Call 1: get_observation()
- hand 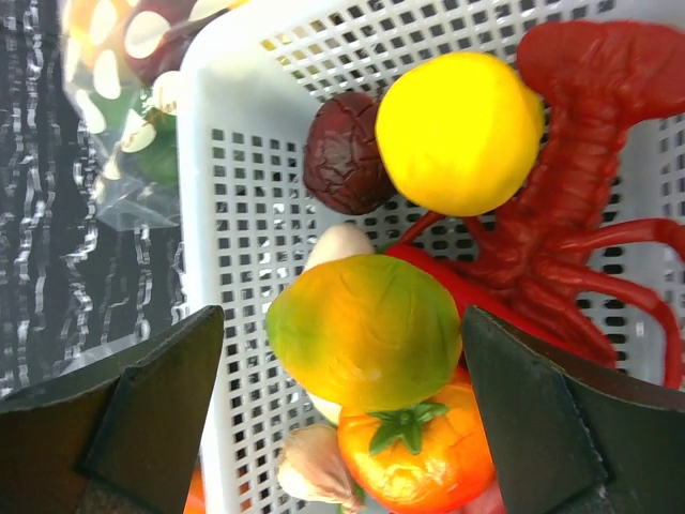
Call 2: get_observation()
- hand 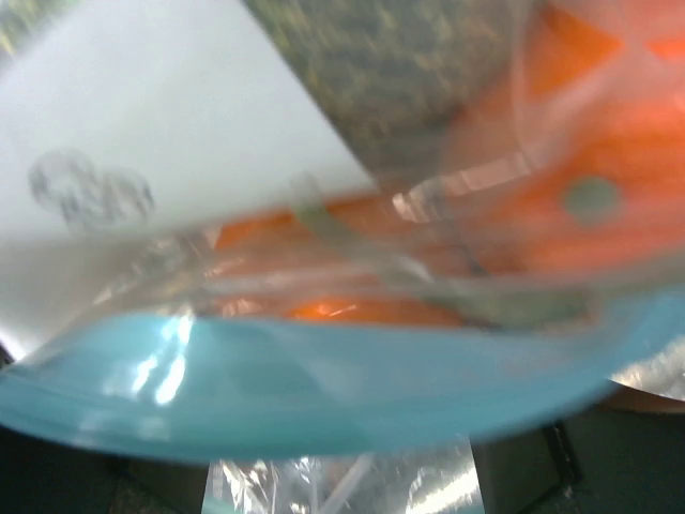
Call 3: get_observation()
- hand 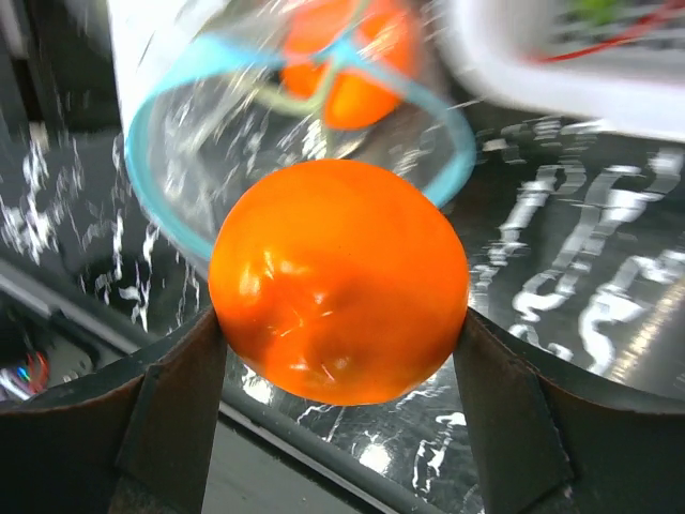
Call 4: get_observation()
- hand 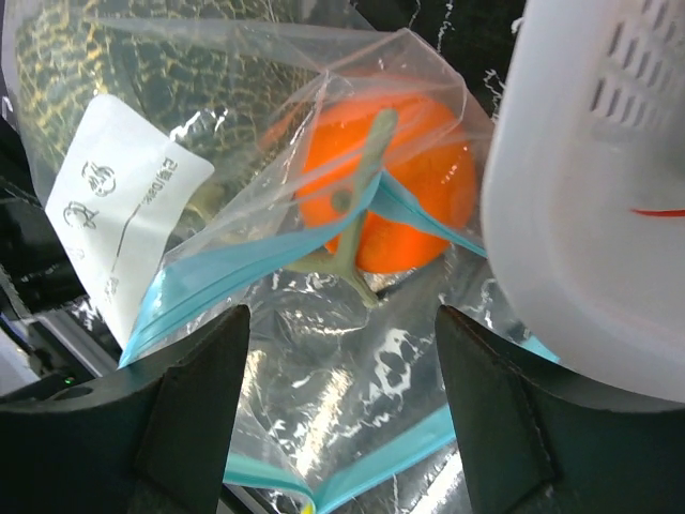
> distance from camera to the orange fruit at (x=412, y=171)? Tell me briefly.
Maybe 15.7 cm.
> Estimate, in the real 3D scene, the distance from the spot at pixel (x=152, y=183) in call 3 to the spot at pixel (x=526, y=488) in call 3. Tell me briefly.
Somewhere around 22.0 cm.
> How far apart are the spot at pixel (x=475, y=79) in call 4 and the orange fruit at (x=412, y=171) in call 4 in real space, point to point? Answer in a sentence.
I'd say 5.9 cm.
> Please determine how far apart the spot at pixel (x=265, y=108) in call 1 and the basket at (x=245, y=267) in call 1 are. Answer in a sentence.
That's roughly 9.6 cm.
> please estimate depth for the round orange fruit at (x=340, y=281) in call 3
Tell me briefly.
Estimated at 11.0 cm.
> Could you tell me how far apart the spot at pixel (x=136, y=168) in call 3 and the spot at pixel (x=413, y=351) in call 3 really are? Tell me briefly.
Somewhere around 18.0 cm.
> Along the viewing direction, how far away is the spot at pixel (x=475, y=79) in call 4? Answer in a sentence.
It's 17.9 cm away.
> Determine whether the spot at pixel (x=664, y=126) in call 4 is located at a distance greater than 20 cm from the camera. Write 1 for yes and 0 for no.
0
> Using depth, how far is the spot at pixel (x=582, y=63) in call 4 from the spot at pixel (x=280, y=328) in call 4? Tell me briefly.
roughly 23.2 cm
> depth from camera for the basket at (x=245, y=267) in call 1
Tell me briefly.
25.3 cm or so.
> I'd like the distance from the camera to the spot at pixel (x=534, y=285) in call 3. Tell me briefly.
Depth: 26.4 cm.
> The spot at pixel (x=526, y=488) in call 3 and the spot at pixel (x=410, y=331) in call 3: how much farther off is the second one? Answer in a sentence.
The gap is 2.5 cm.
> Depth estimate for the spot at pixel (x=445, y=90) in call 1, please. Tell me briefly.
About 17.0 cm.
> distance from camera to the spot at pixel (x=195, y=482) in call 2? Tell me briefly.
Somewhere near 11.2 cm.
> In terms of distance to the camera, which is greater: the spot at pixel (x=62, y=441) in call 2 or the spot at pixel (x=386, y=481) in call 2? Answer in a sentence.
My answer is the spot at pixel (x=386, y=481) in call 2.
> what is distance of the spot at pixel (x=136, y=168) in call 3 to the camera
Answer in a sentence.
I'd say 21.8 cm.
